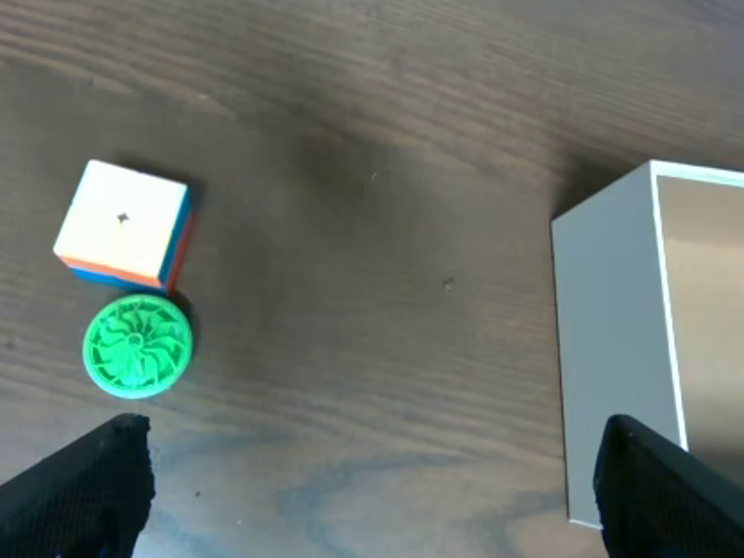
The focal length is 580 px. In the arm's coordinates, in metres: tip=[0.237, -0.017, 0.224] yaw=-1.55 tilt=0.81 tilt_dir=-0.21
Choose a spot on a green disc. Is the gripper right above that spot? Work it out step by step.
Green disc: pixel (136, 340)
Spot straight below the gripper: (258, 439)
Offset right in the image ≈ -0.065 m
Offset up in the image ≈ 0.045 m
Image right, in the arm's axes = (cos(yaw), sin(yaw)) = (cos(-1.55), sin(-1.55)) = (0.021, -1.000)
Image up, in the arm's axes = (-sin(yaw), cos(yaw)) = (1.000, 0.021)
Move = offset right × image right + offset up × image up = -0.065 × (0.021, -1.000) + 0.045 × (1.000, 0.021) = (0.044, 0.066) m
Target = tip + move = (0.237, -0.017) + (0.044, 0.066) = (0.281, 0.049) m
Length of the move = √(0.044² + 0.066²) = 0.079 m
Lined up (within 0.02 m)? 0.079 ≥ 0.02, so no
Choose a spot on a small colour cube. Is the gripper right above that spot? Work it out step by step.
Small colour cube: pixel (120, 240)
Spot straight below the gripper: (258, 439)
Offset right in the image ≈ -0.075 m
Offset up in the image ≈ 0.090 m
Image right, in the arm's axes = (cos(yaw), sin(yaw)) = (cos(-1.55), sin(-1.55)) = (0.021, -1.000)
Image up, in the arm's axes = (-sin(yaw), cos(yaw)) = (1.000, 0.021)
Move = offset right × image right + offset up × image up = -0.075 × (0.021, -1.000) + 0.090 × (1.000, 0.021) = (0.088, 0.077) m
Target = tip + move = (0.237, -0.017) + (0.088, 0.077) = (0.325, 0.060) m
Length of the move = √(0.088² + 0.077²) = 0.117 m
Lined up (within 0.02 m)? 0.117 ≥ 0.02, so no
